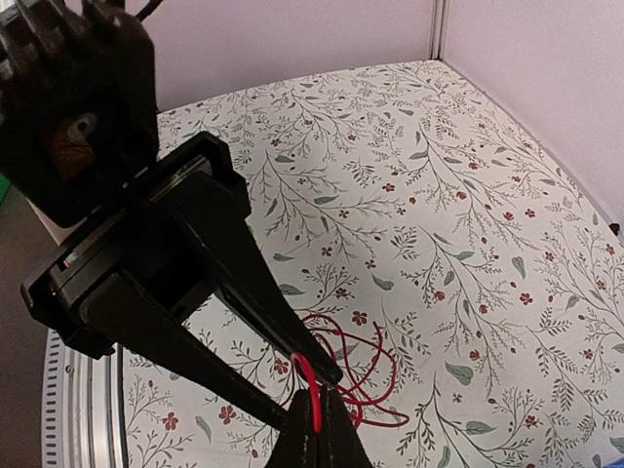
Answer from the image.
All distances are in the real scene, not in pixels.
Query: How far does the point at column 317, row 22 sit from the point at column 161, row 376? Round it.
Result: 74cm
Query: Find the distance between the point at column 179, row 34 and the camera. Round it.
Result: 60cm
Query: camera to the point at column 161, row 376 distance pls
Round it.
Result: 31cm
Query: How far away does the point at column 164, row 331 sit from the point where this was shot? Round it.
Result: 9cm
